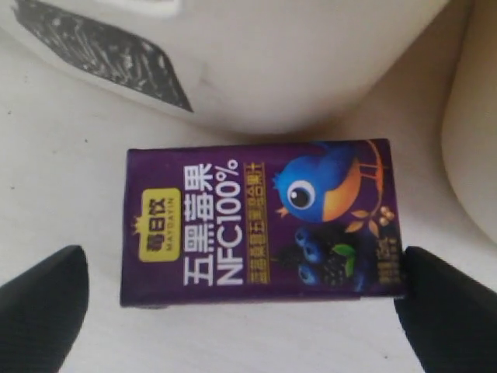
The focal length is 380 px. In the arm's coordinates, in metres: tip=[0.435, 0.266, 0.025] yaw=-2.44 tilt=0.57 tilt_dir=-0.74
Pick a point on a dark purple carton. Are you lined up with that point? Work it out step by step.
Dark purple carton: at (255, 224)
Where the gripper would land: (245, 271)
Offset right in the picture ≈ 0.004 m
Offset up in the picture ≈ 0.014 m
Picture right, in the arm's axes = (cos(yaw), sin(yaw)) = (cos(-2.44), sin(-2.44)) = (-0.764, -0.645)
Picture up, in the arm's axes = (-sin(yaw), cos(yaw)) = (0.645, -0.764)
Move = offset right × picture right + offset up × picture up = 0.004 × (-0.764, -0.645) + 0.014 × (0.645, -0.764) = (0.006, -0.013) m
Goal = tip + move = (0.435, 0.266) + (0.006, -0.013) = (0.441, 0.253) m
Distance to move = √(0.006² + (-0.013)²) = 0.014 m
Lined up (within 0.02 m)? 0.014 < 0.02, so yes
